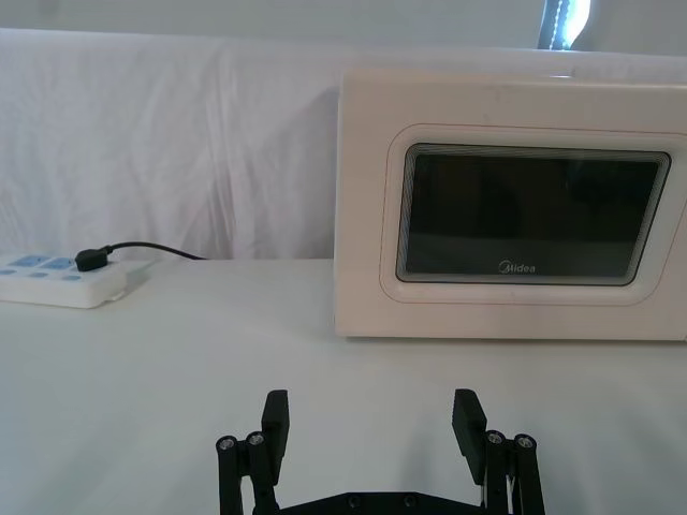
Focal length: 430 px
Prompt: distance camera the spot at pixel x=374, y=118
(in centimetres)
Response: approx. 33.1 cm

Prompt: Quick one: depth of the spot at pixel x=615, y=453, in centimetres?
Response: approx. 29.8 cm

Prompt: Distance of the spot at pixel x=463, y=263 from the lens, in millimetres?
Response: approx. 388 mm

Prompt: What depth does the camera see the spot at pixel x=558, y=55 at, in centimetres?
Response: approx. 63.5 cm

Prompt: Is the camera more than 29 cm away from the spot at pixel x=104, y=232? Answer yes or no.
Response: yes

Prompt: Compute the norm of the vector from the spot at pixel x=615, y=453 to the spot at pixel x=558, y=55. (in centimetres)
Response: approx. 57.2 cm

